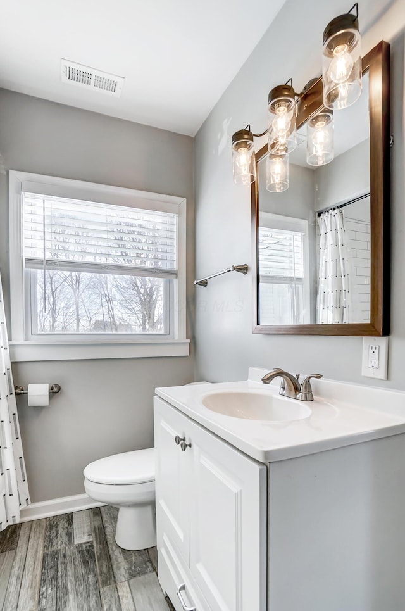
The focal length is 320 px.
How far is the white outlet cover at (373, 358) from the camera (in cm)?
96.3
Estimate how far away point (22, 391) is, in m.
1.908
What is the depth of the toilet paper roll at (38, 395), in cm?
183.7
